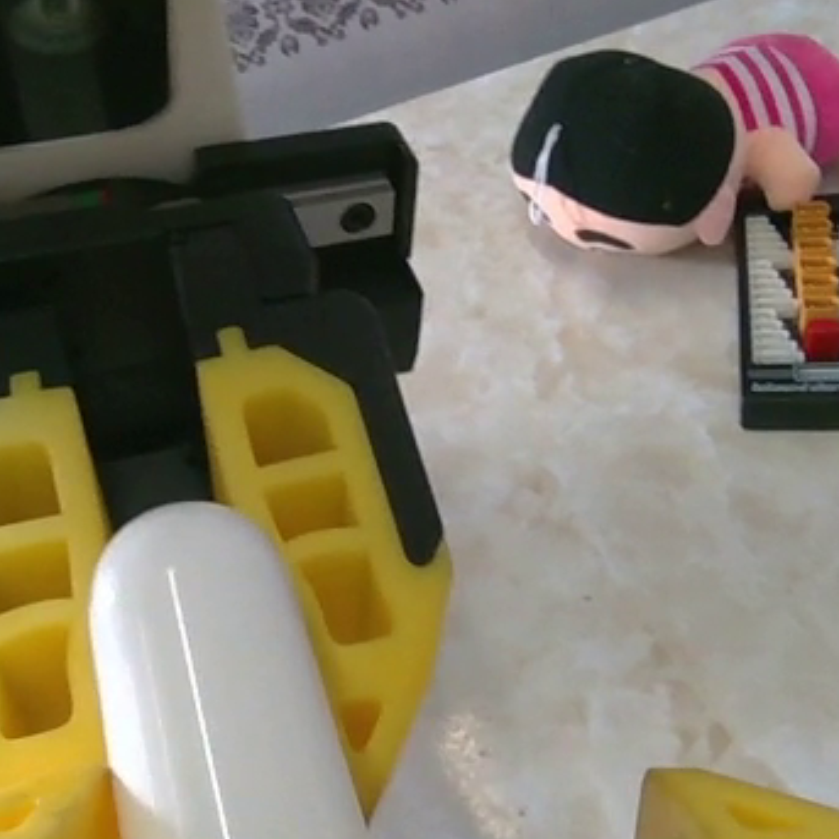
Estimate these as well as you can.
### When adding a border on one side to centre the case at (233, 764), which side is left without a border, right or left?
right

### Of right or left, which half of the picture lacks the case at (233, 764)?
right

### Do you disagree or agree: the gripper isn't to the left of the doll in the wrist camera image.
disagree

